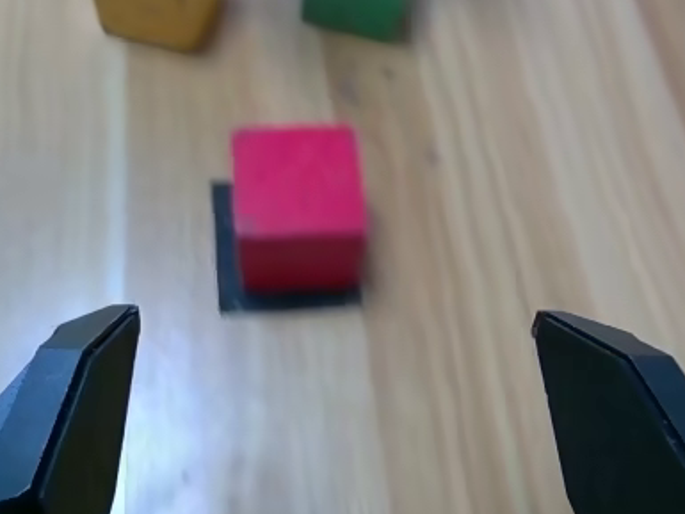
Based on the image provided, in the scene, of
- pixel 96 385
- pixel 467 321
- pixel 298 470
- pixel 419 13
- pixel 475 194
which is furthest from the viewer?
pixel 419 13

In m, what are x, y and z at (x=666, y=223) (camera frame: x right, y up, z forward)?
(0.117, 0.012, 0.266)

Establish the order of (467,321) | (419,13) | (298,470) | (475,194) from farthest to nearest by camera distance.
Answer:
(419,13) → (475,194) → (467,321) → (298,470)

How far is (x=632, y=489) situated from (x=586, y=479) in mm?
14

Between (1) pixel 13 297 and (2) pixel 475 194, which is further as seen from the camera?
(2) pixel 475 194

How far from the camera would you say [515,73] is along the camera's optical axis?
0.962 ft

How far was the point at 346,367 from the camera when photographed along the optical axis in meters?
0.228

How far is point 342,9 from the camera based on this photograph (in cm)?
28.6

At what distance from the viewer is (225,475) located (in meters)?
0.208

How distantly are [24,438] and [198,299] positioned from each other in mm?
156

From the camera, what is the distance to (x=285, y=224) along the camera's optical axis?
20.6cm

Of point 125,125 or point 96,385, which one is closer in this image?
point 96,385

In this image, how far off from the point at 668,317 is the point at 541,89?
0.335 ft

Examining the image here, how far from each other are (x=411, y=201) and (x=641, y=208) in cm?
8.4

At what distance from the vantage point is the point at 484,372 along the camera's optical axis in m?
0.232

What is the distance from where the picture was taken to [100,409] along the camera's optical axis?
3.84 inches

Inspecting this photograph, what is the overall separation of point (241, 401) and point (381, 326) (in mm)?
53

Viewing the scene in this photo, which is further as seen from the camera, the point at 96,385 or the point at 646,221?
the point at 646,221

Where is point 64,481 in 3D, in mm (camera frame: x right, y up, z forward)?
(-34, -27, 81)

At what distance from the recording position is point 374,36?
0.962 feet

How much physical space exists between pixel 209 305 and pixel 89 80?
0.109 metres

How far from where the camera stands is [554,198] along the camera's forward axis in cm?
26.7

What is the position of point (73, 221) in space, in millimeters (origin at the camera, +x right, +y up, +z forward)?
(-96, 13, 243)
